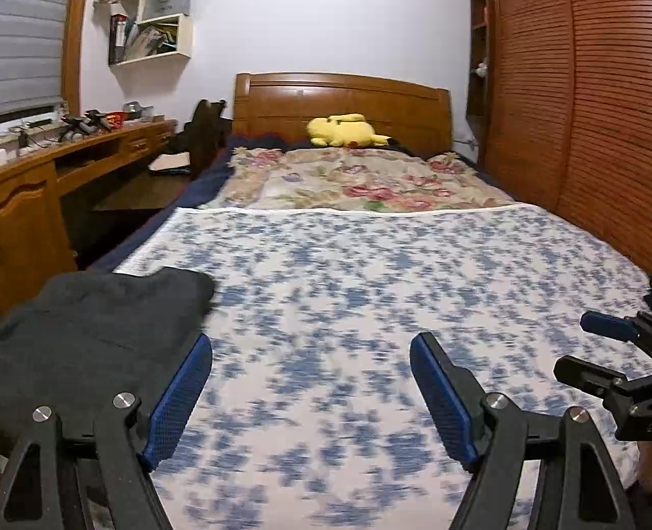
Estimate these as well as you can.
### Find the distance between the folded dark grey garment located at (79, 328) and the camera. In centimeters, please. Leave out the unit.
27.3

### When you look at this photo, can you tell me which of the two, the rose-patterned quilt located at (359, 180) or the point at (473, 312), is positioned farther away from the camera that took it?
rose-patterned quilt located at (359, 180)

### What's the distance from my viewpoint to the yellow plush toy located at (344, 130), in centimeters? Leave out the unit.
162.7

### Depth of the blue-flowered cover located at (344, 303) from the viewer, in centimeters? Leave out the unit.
49.3

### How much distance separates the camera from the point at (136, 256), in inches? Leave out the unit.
22.2

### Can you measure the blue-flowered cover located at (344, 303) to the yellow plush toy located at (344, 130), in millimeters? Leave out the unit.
1392

